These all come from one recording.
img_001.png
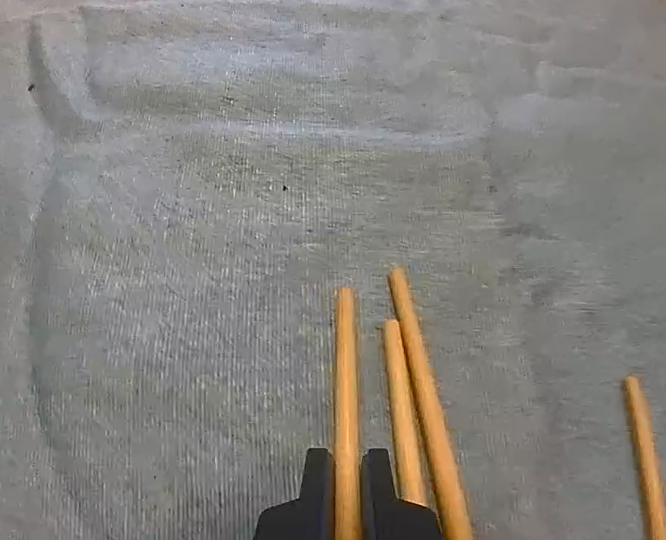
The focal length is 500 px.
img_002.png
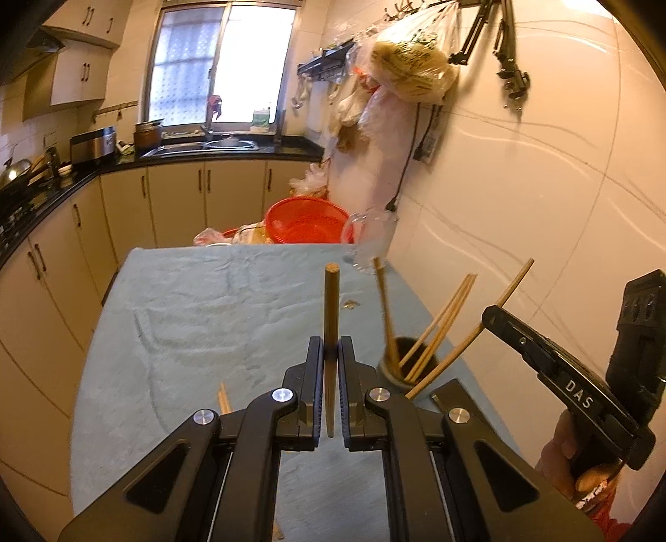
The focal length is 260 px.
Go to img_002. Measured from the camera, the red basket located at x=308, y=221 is 110 centimetres away.
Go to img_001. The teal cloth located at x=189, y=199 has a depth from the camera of 16 centimetres.
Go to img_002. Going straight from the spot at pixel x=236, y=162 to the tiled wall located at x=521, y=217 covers 140 centimetres.
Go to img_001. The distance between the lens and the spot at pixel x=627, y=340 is 16 centimetres.
